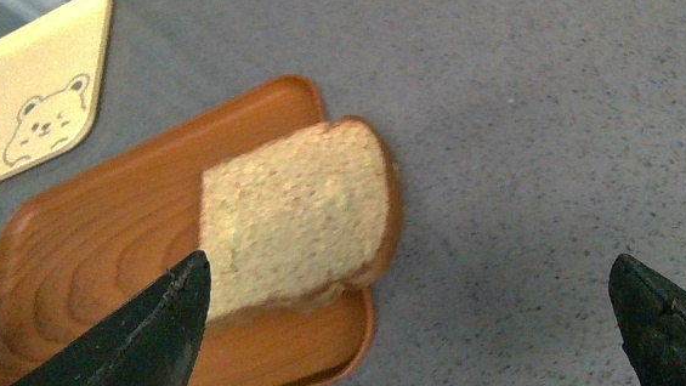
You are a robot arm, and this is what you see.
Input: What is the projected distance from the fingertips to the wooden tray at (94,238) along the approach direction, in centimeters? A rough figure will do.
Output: Approximately 22 cm.
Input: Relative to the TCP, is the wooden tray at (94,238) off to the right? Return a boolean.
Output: False
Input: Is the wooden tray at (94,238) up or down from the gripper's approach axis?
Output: Down.
